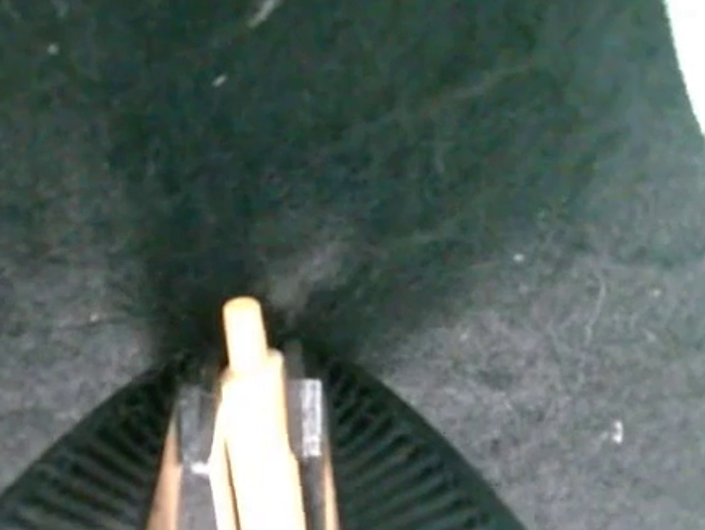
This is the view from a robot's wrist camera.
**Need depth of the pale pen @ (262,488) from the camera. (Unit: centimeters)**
It's roughly 12.4 centimeters from the lens.

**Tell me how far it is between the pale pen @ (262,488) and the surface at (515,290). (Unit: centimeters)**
About 5.5 centimeters, straight-line.

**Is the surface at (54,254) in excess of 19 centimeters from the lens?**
Nope

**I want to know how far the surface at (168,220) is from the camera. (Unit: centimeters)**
Estimated at 11.1 centimeters.

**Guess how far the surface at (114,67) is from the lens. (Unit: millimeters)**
The surface at (114,67) sits about 99 millimeters away.

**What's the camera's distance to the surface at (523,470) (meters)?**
Roughly 0.146 meters.

